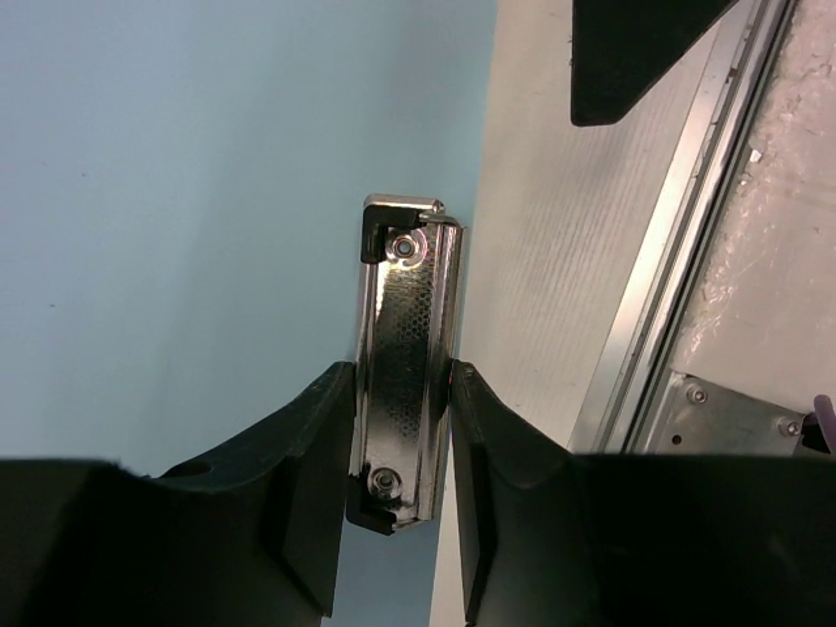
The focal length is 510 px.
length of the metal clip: 97 mm.
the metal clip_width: 26 mm.
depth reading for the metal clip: 141 mm.
